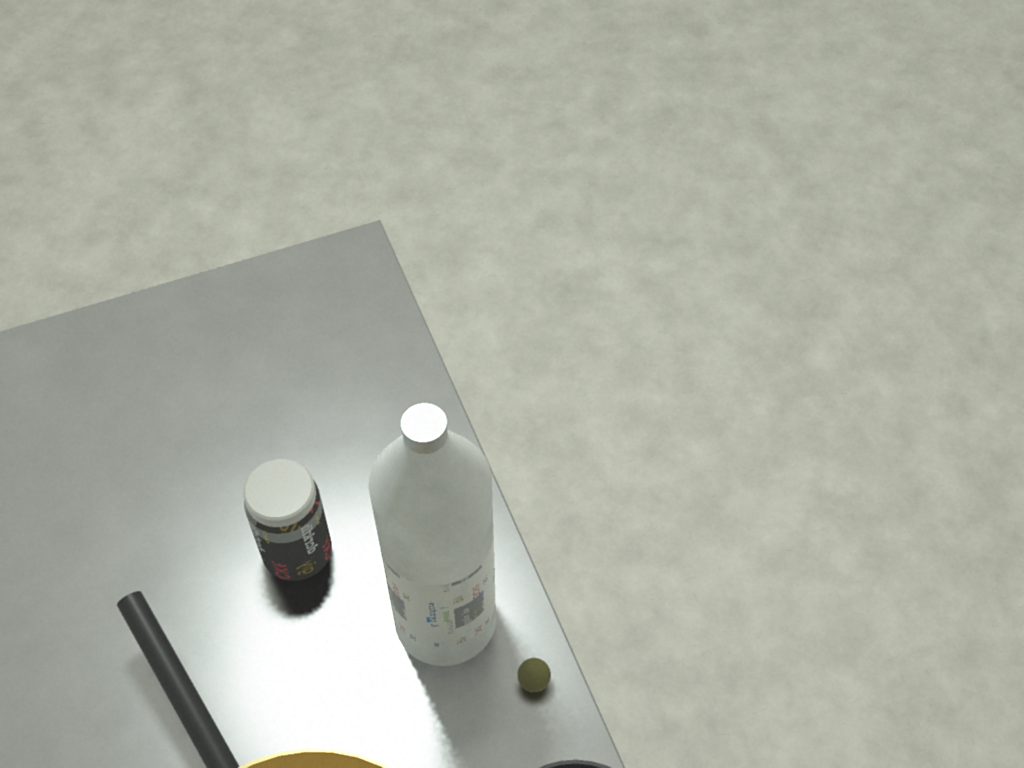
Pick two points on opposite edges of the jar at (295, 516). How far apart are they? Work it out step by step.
Physical span ≈ 5.9 cm
Edges: (252, 531), (322, 508)
Span in pixels = sqrt((322 - 252)^2 + (531 - 508)^2) = 74 px
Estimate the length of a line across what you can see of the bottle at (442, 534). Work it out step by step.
Physical span ≈ 8.4 cm
Edges: (378, 537), (493, 532)
Span in pixels = sqrt((493 - 378)^2 + (537 - 532)^2) = 115 px
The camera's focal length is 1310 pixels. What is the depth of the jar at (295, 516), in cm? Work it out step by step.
Distance from the camera = focal length * physical span / span in pixels = 1310 * 5.9 / 74 = 104.4 cm
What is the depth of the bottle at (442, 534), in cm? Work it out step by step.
Distance from the camera = focal length * physical span / span in pixels = 1310 * 8.4 / 115 = 95.7 cm
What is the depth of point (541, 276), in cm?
220.9
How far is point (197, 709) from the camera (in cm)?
102.5
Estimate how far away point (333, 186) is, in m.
2.326
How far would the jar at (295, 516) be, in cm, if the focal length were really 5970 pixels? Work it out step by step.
Distance from the camera = focal length * physical span / span in pixels = 5970 * 5.9 / 74 = 476.0 cm
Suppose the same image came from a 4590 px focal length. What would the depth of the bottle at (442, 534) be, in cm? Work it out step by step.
Distance from the camera = focal length * physical span / span in pixels = 4590 * 8.4 / 115 = 335.3 cm
